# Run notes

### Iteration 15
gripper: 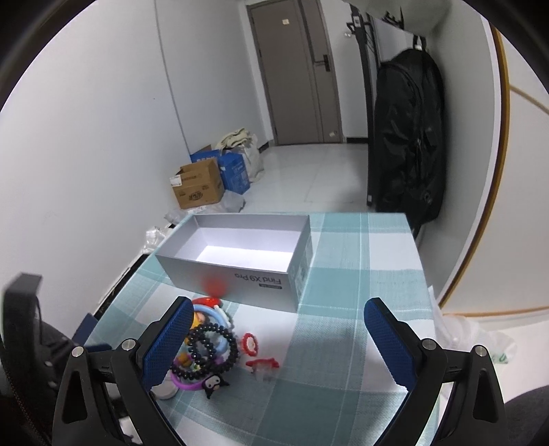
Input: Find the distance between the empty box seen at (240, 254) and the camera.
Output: 30.7 centimeters
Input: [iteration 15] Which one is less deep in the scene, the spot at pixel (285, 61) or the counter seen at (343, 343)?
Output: the counter seen at (343, 343)
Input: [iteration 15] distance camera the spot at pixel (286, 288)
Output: 19.1 centimeters

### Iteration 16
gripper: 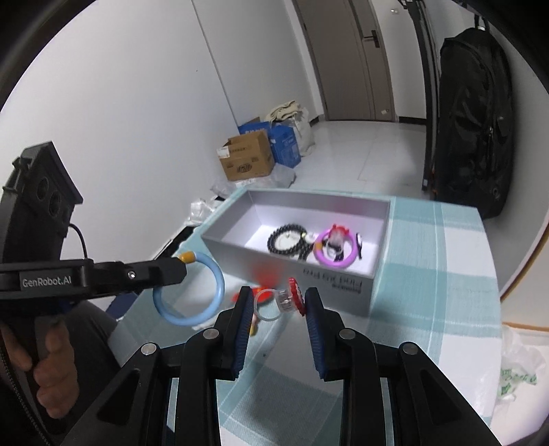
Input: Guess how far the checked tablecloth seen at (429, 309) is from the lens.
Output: 15.2 centimeters
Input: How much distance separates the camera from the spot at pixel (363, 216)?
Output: 21.4 centimeters
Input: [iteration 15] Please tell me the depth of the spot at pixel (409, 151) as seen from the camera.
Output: 34.4 centimeters
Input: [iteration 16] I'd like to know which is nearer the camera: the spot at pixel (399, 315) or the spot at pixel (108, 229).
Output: the spot at pixel (399, 315)
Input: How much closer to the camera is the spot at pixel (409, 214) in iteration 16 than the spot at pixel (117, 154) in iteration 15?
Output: 51.0 centimeters
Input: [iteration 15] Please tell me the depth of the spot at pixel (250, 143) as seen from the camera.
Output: 148.5 centimeters
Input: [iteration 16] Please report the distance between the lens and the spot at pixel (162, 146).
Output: 85.0 centimeters
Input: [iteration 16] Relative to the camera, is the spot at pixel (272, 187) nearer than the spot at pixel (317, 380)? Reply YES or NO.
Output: NO
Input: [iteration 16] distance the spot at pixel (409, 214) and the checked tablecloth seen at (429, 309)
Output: 14.3 centimeters
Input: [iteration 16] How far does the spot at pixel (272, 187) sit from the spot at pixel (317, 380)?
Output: 104.6 centimeters
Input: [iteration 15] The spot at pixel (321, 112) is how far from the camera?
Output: 206.1 centimeters
